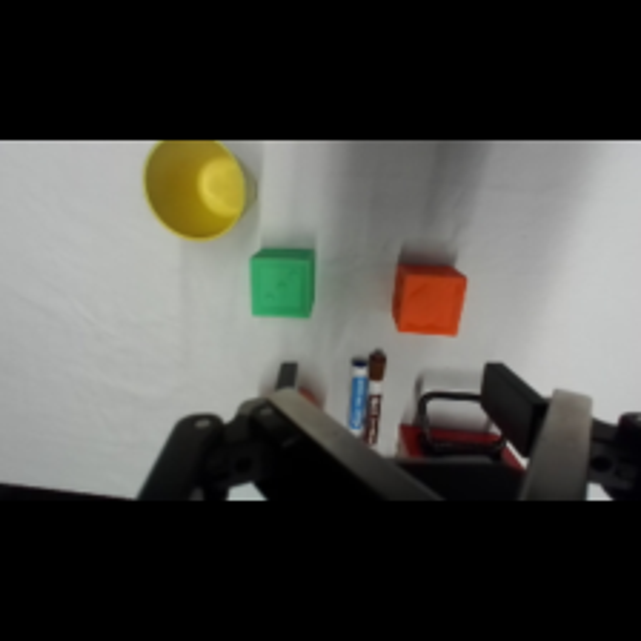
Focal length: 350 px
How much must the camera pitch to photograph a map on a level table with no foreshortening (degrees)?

19°.

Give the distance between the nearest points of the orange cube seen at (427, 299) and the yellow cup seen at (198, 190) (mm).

143 mm.

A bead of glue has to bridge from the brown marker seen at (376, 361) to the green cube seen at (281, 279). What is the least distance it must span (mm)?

94 mm.

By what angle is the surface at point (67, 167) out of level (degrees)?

0°.

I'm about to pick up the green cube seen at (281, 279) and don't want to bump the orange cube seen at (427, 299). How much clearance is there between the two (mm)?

77 mm.

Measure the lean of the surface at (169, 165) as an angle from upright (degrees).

4°.

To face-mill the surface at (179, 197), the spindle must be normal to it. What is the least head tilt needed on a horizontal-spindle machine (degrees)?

7°.

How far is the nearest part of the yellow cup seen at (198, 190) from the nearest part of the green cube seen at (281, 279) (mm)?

30 mm.

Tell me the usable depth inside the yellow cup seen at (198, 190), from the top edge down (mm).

77 mm.

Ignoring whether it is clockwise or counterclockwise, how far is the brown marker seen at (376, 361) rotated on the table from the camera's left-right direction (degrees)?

88°.

